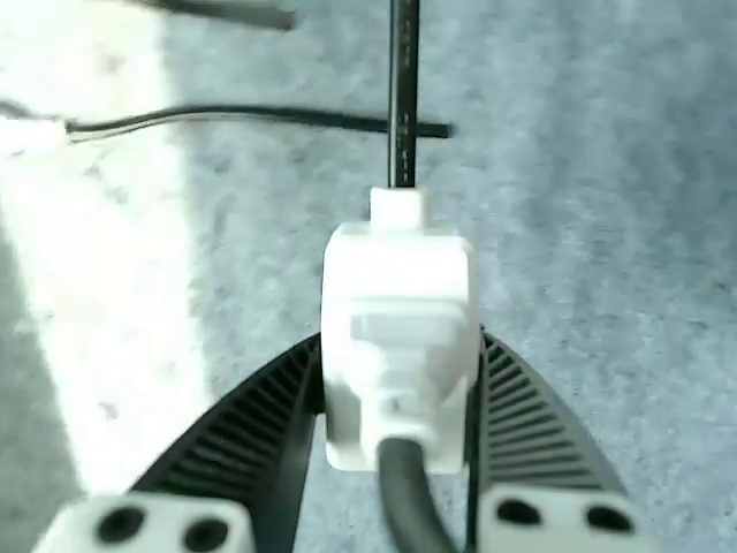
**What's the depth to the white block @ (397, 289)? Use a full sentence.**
Looking through the camera, the white block @ (397, 289) is about 4.0 inches away.

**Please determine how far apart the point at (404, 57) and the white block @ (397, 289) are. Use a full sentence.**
The real-world distance between the point at (404, 57) and the white block @ (397, 289) is approximately 2.0 inches.

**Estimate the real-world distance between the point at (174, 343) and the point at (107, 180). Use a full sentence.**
A straight line from the point at (174, 343) to the point at (107, 180) would be 2.8 inches long.

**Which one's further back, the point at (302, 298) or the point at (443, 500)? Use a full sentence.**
Measured from the camera, the farther of the point at (302, 298) and the point at (443, 500) is the point at (443, 500).

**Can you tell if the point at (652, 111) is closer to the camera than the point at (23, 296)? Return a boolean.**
true

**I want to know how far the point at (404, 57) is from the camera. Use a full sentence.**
The point at (404, 57) is at a depth of 4.4 inches.

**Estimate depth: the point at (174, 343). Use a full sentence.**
The depth of the point at (174, 343) is 8.6 inches.

